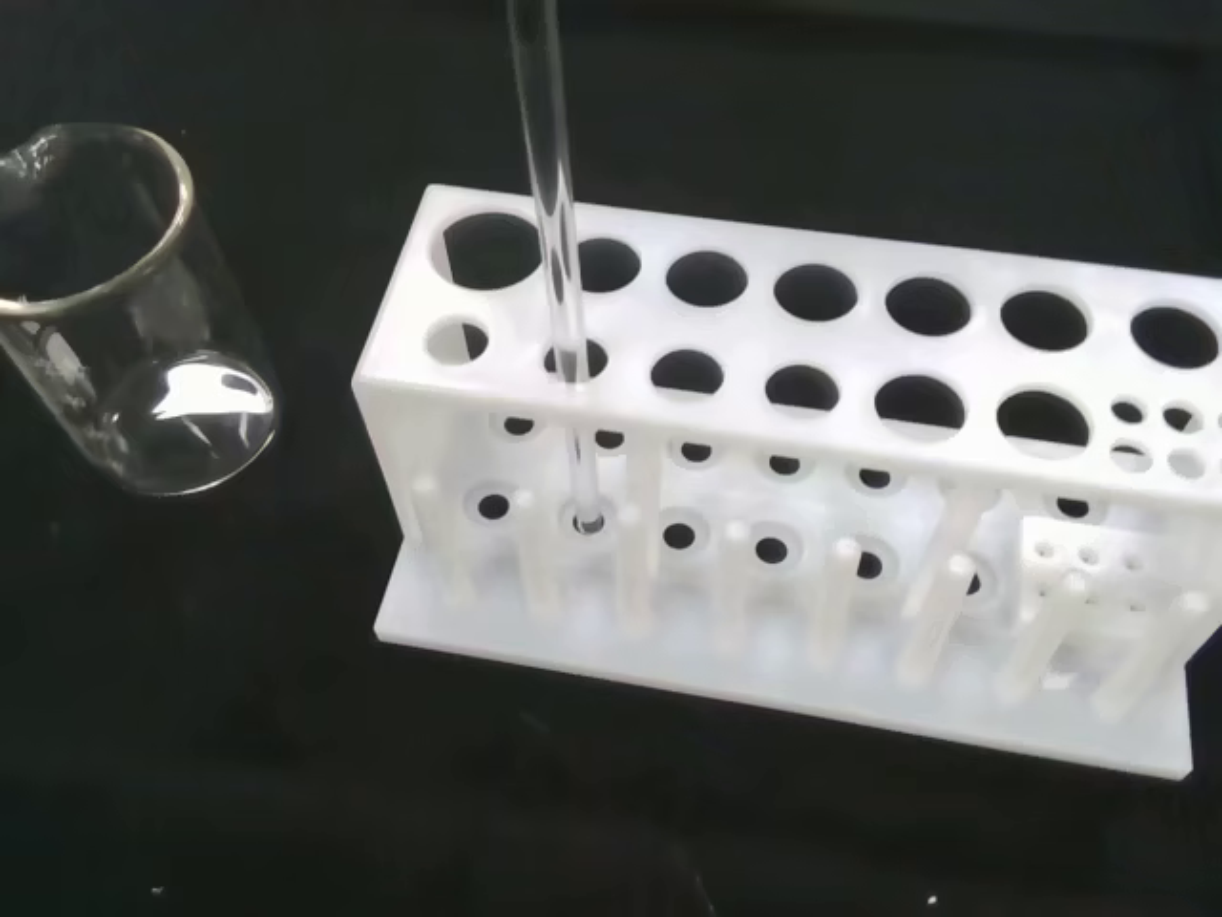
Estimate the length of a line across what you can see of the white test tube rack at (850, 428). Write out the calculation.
Physical size ≈ 13.1 cm
Edge pixels: (762, 704), (820, 234)
Size in pixels = √((820 − 762)² + (704 − 234)²) = 474 px
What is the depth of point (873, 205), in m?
0.44
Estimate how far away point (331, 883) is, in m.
0.31
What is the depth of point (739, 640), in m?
0.33
